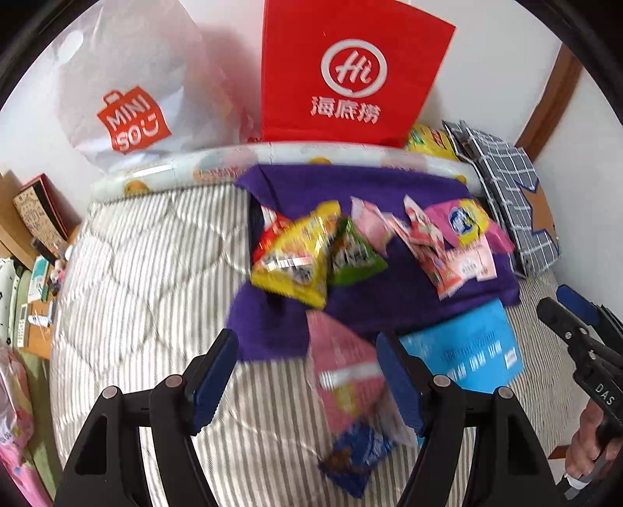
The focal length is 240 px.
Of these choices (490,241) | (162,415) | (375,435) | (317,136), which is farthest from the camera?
(317,136)

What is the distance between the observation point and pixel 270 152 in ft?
0.857

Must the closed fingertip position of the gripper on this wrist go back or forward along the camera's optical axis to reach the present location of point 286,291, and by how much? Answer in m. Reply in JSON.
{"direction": "forward", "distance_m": 0.065}

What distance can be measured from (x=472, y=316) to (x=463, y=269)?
80 mm

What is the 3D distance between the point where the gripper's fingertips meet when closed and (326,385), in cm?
3.9

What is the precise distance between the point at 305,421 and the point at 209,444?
3.44 inches

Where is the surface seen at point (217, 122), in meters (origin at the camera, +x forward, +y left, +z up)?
(0.249, 0.116, 0.191)

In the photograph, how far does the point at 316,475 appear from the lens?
0.149 metres

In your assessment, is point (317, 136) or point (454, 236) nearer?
point (454, 236)

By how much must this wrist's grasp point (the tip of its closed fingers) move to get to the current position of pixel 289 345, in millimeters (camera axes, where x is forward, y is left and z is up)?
(43, 13, -21)

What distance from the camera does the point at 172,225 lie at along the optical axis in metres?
0.253

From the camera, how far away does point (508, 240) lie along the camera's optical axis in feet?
0.764

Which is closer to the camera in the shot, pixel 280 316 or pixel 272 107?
pixel 280 316

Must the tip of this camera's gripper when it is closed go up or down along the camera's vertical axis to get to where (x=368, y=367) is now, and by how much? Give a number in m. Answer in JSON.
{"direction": "down", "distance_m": 0.028}

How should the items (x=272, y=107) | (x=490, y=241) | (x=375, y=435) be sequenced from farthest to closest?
(x=272, y=107), (x=490, y=241), (x=375, y=435)

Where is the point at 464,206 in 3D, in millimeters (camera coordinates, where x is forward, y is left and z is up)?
(253, -201, 83)

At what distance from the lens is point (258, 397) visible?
0.593 feet

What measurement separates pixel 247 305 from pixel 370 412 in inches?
5.53

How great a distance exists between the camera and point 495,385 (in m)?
0.145

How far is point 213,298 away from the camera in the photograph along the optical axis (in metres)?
0.219

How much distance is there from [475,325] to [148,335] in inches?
11.97

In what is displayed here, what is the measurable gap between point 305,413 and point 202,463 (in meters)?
0.105

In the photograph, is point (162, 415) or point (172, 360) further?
point (172, 360)

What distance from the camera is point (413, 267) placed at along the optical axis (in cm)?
25.9

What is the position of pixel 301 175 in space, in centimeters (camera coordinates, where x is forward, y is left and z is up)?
(27.8, 0.8, 11.7)

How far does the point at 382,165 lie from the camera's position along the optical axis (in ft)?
0.960

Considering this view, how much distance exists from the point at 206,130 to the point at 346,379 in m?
0.307
